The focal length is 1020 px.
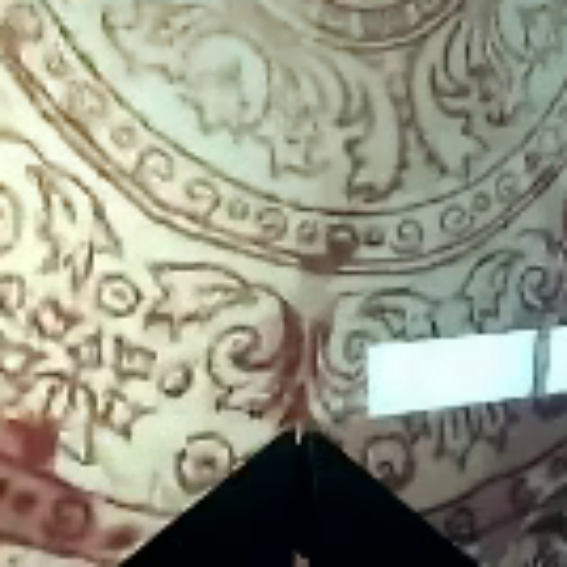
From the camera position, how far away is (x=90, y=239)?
17.90 inches

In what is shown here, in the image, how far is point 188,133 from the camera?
18.60 inches

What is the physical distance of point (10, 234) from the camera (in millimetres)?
439

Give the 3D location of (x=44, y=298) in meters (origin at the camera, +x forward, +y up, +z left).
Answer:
(0.447, -0.007, 0.105)

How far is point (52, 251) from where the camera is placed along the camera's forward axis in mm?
447

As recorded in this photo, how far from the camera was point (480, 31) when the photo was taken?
1.777 feet

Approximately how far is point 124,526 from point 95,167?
0.543ft

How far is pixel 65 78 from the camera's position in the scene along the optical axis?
0.445m

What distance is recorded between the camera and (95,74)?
0.451m

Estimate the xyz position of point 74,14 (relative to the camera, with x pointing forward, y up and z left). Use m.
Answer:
(0.446, 0.118, 0.092)

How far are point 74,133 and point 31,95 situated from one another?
0.024m

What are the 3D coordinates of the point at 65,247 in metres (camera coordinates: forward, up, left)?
(0.450, 0.016, 0.096)

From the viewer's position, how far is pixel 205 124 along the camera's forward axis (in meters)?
0.476

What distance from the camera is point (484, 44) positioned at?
54.3cm

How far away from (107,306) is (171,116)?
3.63 inches
